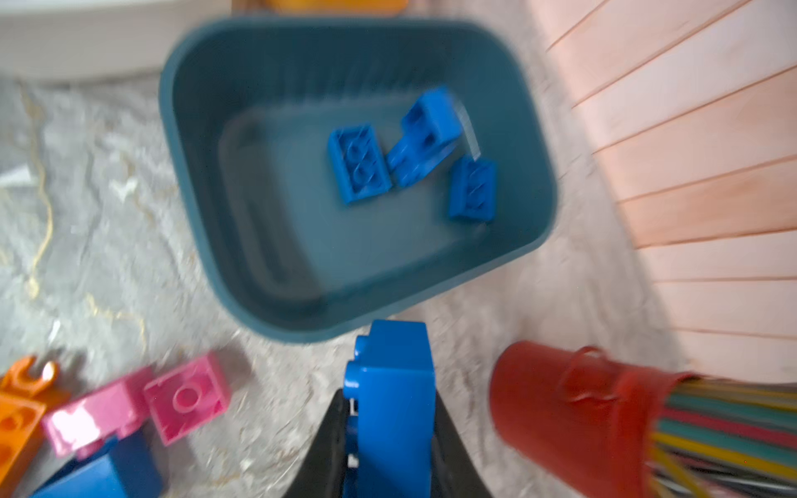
the blue brick at x=355, y=152 grip opening: 0.037 m
depth reading for the blue brick at x=355, y=152: 0.208 m
the pink lego at x=187, y=396 ↔ the teal tub at x=314, y=265 distance: 0.101 m
